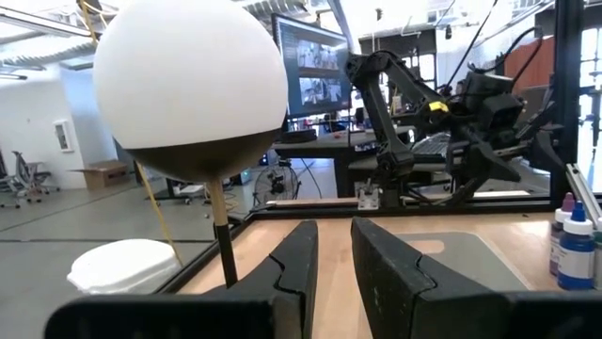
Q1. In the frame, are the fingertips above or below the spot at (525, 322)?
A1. above

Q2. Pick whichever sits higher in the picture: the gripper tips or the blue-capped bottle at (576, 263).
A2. the gripper tips

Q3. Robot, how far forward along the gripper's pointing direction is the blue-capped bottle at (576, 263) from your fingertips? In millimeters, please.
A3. approx. 219 mm

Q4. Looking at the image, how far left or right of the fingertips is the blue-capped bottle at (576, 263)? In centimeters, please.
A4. right 32.8 cm

